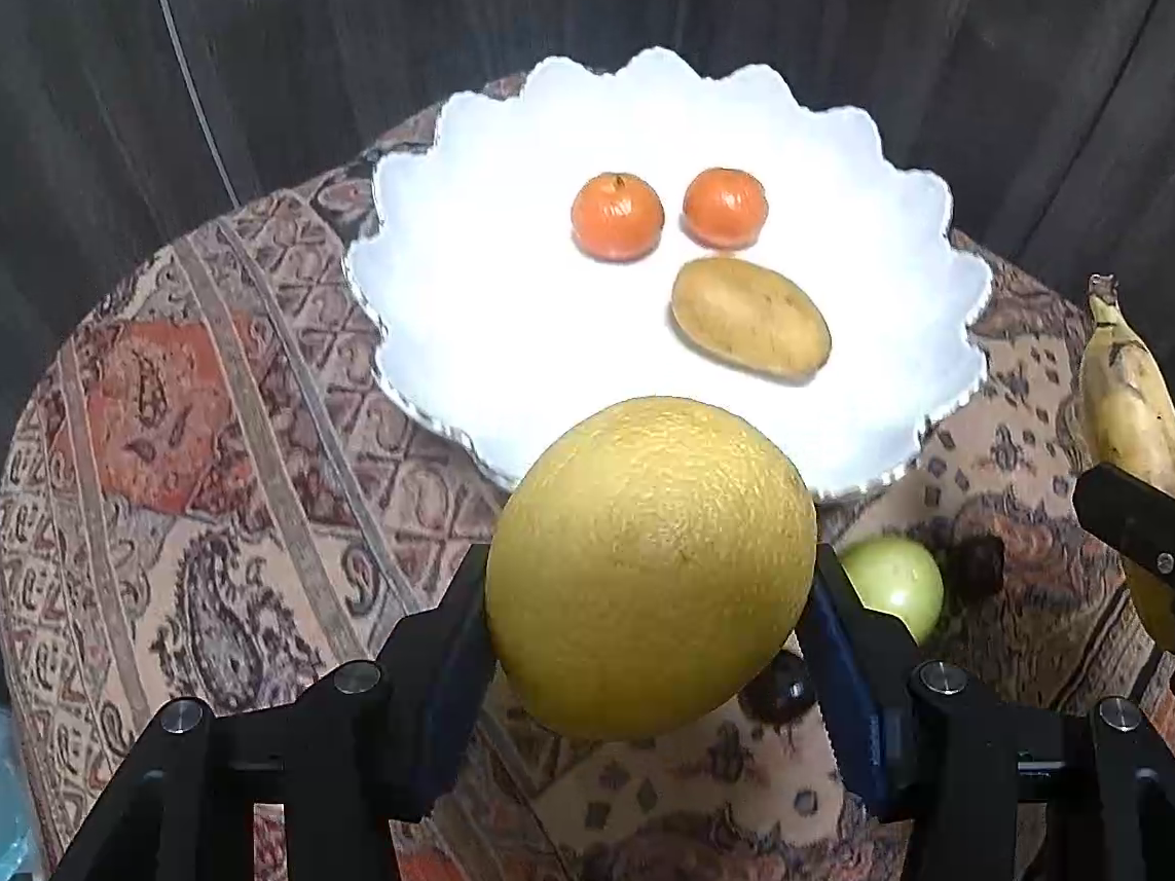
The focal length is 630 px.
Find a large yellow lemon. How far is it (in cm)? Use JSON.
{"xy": [653, 552], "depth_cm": 8.7}
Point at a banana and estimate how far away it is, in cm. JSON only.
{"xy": [1132, 427], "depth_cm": 12.9}
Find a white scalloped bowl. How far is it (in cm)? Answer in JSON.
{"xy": [510, 334], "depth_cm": 28.9}
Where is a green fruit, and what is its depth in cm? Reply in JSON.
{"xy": [892, 571], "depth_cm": 20.6}
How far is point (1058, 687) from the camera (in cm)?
21.7
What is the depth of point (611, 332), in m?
0.30
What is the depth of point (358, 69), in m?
0.38
